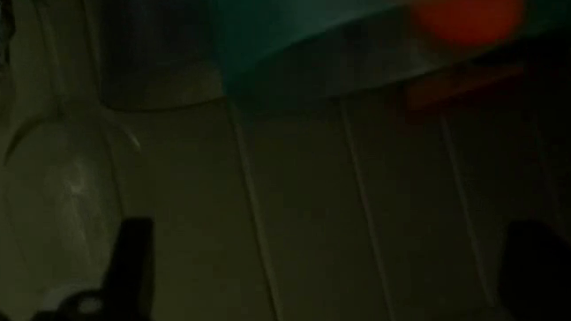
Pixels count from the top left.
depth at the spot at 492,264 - 0.49 m
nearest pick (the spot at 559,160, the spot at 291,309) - the spot at 291,309
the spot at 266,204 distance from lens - 0.43 m
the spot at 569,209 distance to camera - 0.52 m
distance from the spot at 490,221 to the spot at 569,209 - 0.07 m
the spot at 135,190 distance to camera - 0.39 m
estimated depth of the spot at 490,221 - 0.49 m
